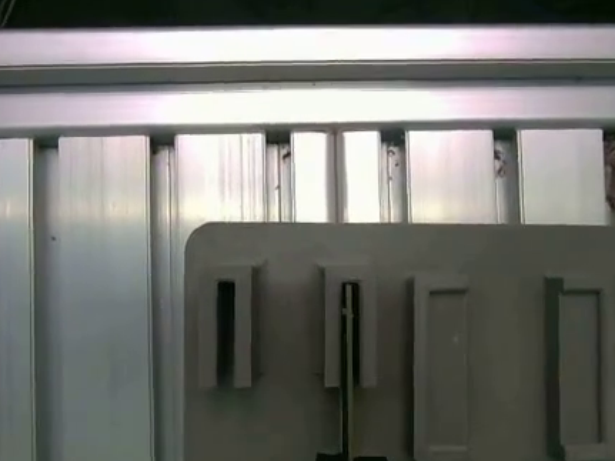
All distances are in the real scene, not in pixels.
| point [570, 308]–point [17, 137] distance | 0.193 m |
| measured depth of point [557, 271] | 0.185 m |
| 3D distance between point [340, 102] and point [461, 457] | 0.124 m |
